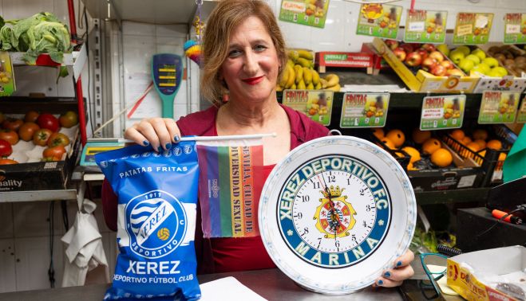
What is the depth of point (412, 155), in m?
2.498
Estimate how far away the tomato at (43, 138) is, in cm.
222.9
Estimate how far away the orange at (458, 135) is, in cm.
270.1
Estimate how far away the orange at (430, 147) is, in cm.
265.8
